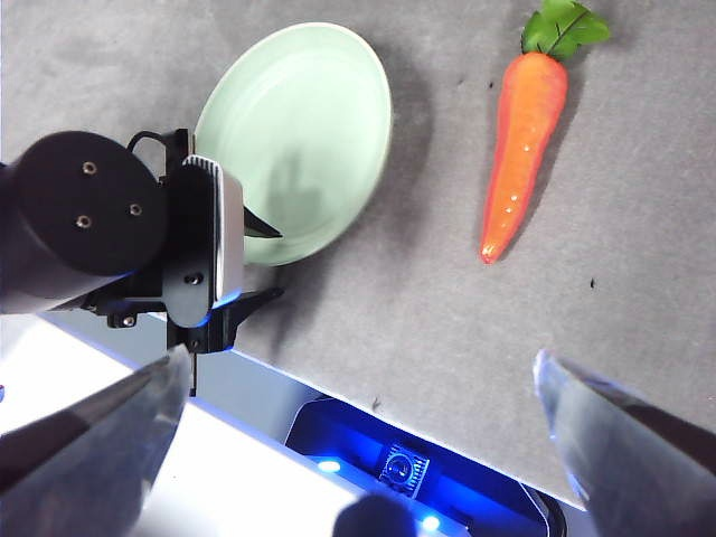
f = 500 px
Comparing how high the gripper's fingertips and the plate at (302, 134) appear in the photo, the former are lower.
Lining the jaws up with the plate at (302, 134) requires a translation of 5.4 centimeters left and 2.2 centimeters up.
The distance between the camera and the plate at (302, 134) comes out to 43.2 centimeters.
